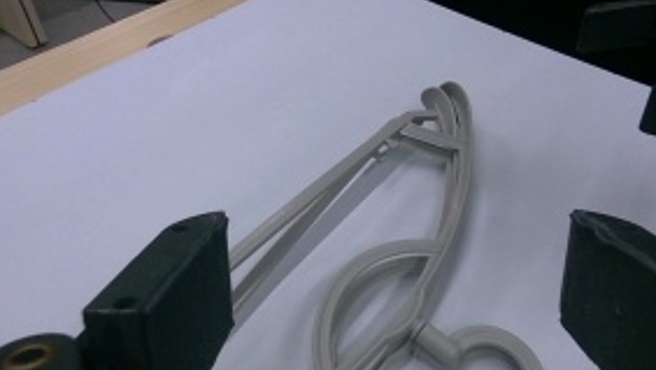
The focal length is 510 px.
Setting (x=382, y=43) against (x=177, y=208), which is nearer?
(x=177, y=208)

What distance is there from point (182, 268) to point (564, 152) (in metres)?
0.41

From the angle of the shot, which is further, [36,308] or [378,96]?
[378,96]

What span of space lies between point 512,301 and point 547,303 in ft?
0.08

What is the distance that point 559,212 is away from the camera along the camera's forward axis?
0.37 meters

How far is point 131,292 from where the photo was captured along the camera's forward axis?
7.1cm

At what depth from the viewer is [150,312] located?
0.07 meters

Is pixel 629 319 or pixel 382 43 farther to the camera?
pixel 382 43

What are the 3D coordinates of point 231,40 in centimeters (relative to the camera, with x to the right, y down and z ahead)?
(-9.6, -14.5, 52.1)

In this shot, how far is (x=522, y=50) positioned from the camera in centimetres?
52.9

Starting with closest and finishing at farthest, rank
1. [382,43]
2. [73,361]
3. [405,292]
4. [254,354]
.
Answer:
[73,361] → [254,354] → [405,292] → [382,43]

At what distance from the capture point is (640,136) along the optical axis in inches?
17.16

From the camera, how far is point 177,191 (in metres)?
0.38

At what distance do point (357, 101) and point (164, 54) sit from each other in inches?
7.64

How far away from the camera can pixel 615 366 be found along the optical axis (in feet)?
0.26

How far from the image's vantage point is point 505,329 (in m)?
0.30

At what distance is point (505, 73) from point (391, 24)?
0.453 feet

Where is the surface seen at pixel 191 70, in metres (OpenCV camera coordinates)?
(-0.126, -0.106, 0.482)

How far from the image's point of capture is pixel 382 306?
313 mm

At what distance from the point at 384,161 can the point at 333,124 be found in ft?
0.20

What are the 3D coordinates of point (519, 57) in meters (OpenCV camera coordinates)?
(0.201, -0.134, 0.520)

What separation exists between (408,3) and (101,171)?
38.9 cm

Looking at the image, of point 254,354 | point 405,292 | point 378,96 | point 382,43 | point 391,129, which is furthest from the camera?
point 382,43
